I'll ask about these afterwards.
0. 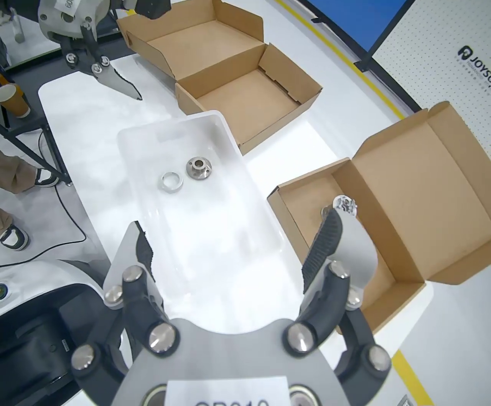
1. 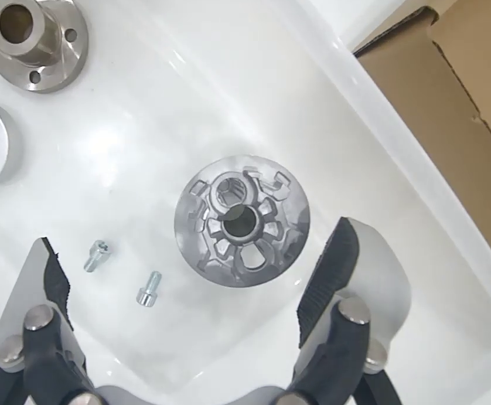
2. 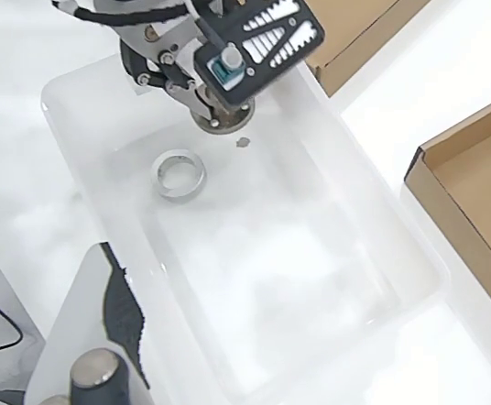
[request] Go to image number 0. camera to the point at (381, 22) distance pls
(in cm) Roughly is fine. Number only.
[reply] 115
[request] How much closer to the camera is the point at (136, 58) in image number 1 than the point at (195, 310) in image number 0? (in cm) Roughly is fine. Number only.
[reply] 17
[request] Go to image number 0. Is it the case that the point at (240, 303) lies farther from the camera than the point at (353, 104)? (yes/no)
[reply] no
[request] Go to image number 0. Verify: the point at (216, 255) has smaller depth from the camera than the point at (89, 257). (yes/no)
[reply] yes
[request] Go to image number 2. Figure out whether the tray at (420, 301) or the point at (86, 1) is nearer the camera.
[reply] tray at (420, 301)
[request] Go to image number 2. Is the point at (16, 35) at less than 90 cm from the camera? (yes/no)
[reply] yes
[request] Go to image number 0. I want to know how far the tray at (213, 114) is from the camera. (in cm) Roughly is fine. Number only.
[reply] 36
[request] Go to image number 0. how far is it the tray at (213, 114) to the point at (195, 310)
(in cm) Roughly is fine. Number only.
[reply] 37
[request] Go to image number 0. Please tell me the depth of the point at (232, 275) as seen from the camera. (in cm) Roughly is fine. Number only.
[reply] 36
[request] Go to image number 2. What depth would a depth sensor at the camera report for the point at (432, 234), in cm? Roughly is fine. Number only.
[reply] 39
